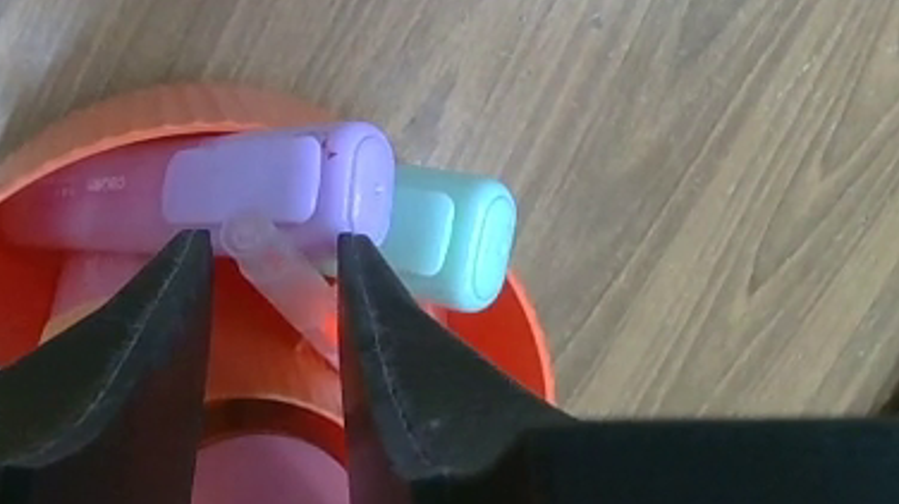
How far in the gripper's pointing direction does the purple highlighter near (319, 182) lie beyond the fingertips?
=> The purple highlighter near (319, 182): 0.011 m.
